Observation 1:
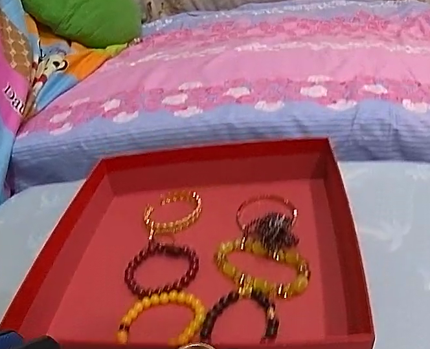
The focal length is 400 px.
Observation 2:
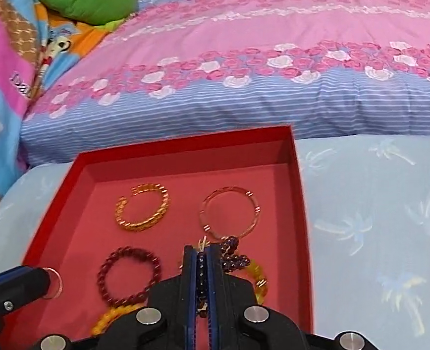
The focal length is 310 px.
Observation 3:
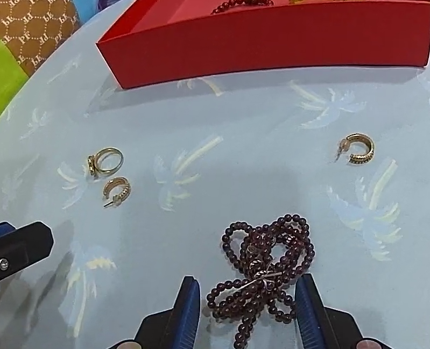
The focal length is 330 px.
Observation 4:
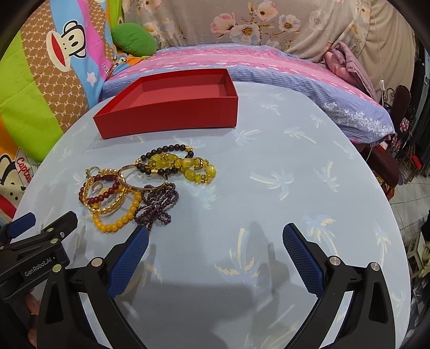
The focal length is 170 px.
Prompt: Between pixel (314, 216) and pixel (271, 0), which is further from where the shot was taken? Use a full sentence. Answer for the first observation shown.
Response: Of the pair pixel (271, 0) and pixel (314, 216), the one farther out is pixel (271, 0).

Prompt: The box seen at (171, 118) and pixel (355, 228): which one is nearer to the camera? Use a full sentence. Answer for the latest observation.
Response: Measured from the camera, the closer of the box seen at (171, 118) and pixel (355, 228) is pixel (355, 228).

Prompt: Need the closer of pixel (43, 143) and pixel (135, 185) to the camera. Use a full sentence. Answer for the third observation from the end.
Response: For pixel (43, 143) versus pixel (135, 185), closer to the camera is pixel (135, 185).

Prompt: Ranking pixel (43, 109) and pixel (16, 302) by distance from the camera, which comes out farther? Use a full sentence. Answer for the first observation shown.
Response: Comparing how far pixel (43, 109) and pixel (16, 302) are from the camera, the farther is pixel (43, 109).

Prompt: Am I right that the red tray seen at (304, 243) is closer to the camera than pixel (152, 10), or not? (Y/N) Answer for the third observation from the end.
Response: Y

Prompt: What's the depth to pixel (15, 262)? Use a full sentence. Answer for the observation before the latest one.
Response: Along the camera's viewing axis, pixel (15, 262) is 13.2 cm out.

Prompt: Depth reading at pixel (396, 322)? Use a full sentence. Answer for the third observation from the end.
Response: From the lens, pixel (396, 322) is about 17.4 cm away.

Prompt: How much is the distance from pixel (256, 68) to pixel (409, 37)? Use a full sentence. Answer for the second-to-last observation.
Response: As the crow flies, pixel (256, 68) to pixel (409, 37) is 10.9 cm.

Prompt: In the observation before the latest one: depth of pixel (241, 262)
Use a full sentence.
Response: The camera is separated from pixel (241, 262) by 14.4 cm.

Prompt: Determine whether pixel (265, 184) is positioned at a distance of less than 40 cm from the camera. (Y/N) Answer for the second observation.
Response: Y

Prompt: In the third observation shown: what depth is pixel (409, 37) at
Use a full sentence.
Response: The picture puts pixel (409, 37) at a depth of 17.4 cm.

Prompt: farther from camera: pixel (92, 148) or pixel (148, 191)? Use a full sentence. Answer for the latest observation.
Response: Of pixel (92, 148) and pixel (148, 191), the more remote from the camera is pixel (92, 148).

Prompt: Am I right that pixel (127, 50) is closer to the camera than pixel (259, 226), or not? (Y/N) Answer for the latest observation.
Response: N

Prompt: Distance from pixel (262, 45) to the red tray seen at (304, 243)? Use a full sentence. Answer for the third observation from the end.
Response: The distance separating the red tray seen at (304, 243) and pixel (262, 45) is roughly 37.4 cm.

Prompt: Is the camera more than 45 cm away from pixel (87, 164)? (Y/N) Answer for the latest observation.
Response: N

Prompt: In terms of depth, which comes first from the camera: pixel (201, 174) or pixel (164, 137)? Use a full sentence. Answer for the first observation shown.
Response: When pixel (201, 174) and pixel (164, 137) are compared by distance to the camera, the closer is pixel (201, 174).

